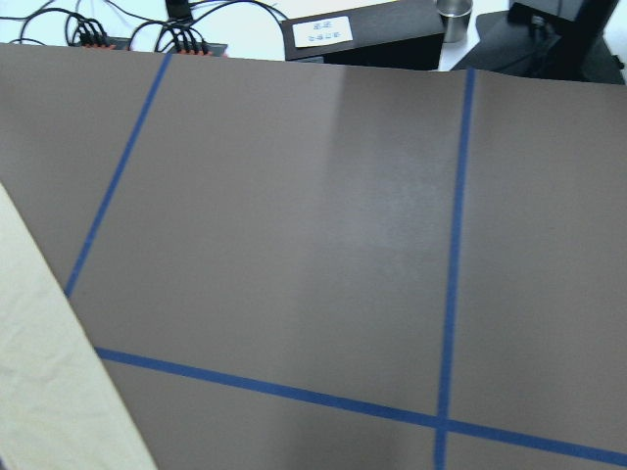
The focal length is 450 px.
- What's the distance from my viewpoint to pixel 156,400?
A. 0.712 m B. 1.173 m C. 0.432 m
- C.
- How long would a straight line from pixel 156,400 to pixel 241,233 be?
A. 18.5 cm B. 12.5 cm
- A.
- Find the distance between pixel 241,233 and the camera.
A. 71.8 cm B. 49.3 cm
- B.
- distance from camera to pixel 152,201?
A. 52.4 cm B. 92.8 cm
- A.
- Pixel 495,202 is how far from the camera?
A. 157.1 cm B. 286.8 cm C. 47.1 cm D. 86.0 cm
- C.
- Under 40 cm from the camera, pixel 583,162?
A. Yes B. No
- B.
